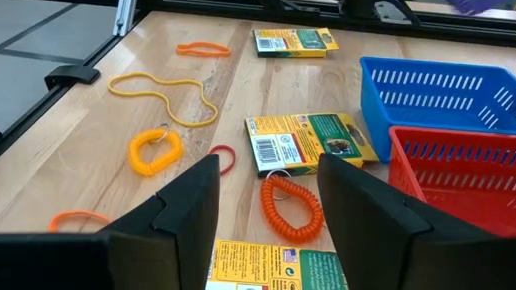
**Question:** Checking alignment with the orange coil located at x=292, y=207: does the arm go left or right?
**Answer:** Right.

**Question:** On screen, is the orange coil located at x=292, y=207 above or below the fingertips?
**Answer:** Below.

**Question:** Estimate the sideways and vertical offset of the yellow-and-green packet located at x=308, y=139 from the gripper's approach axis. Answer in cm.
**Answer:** 6cm to the right, 8cm down.

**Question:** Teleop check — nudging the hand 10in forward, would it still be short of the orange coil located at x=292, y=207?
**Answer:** No.

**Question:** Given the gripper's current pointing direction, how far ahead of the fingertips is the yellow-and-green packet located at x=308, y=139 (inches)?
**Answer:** About 7in.

